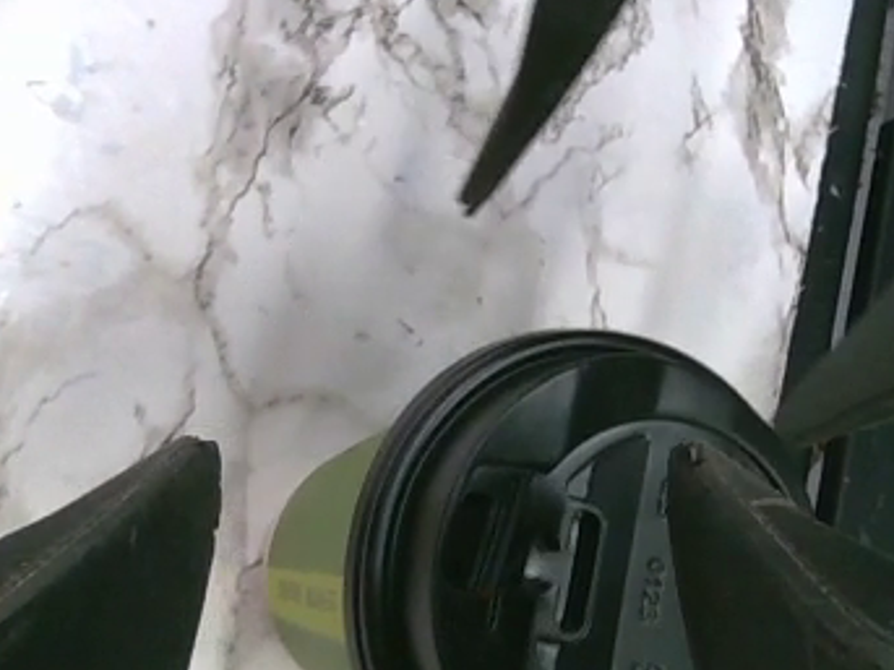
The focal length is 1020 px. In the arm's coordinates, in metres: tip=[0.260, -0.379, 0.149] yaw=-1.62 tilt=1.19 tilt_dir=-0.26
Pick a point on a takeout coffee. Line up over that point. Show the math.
Takeout coffee: at (540, 587)
Going straight down, the gripper lands at: (396, 480)
Error right in the image ~ 0.021 m
Error up in the image ~ -0.017 m
Image right, in the arm's axes = (cos(yaw), sin(yaw)) = (cos(-1.62), sin(-1.62)) = (-0.049, -0.999)
Image up, in the arm's axes = (-sin(yaw), cos(yaw)) = (0.999, -0.049)
Move = error right * image right + error up * image up = 0.021 * (-0.049, -0.999) + (-0.017) * (0.999, -0.049) = (-0.018, -0.020) m
Target = tip + move = (0.260, -0.379) + (-0.018, -0.020) = (0.242, -0.399) m
Distance to move = sqrt((-0.018)**2 + (-0.020)**2) = 0.027 m
Lined up already (within 0.02 m)? 0.027 >= 0.02, so no
